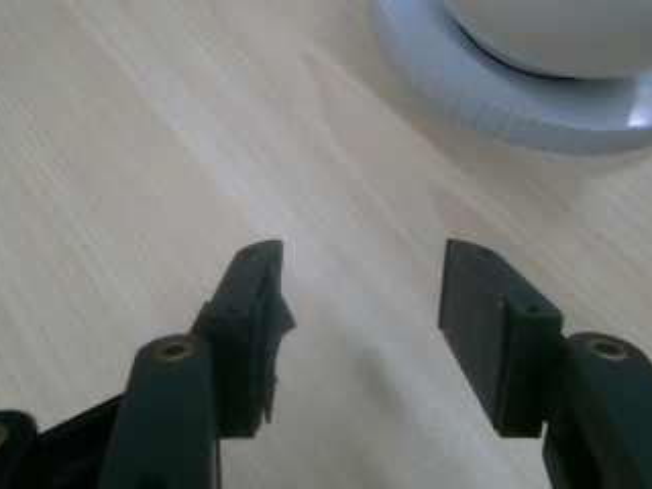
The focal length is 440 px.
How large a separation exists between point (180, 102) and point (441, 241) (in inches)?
4.70

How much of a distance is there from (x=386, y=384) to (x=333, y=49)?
0.148 metres

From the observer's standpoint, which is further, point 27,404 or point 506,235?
point 506,235

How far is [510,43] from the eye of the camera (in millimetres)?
161

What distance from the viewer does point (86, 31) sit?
0.196 meters

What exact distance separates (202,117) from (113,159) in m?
0.039

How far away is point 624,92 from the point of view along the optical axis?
18.3cm

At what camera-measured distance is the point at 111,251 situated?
0.500ft

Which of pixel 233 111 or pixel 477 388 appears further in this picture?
pixel 233 111

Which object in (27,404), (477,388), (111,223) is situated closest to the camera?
(477,388)

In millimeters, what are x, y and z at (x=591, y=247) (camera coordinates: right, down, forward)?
(100, 1, 167)

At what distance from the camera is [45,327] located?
0.139 meters

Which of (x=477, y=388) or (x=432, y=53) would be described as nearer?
(x=477, y=388)

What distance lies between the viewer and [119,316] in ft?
0.468

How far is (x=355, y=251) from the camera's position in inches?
6.26

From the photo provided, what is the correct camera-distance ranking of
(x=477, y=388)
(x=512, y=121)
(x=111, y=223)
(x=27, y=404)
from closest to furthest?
(x=477, y=388) < (x=27, y=404) < (x=111, y=223) < (x=512, y=121)

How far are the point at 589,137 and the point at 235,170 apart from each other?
141 mm

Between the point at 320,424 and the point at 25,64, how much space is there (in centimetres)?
19.0

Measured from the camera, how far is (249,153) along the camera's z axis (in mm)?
174

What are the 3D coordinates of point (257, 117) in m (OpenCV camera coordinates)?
(-0.028, -0.053, 0.182)

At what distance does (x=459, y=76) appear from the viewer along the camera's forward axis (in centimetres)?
18.1

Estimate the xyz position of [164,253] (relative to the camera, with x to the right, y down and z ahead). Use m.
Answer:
(-0.056, 0.003, 0.153)
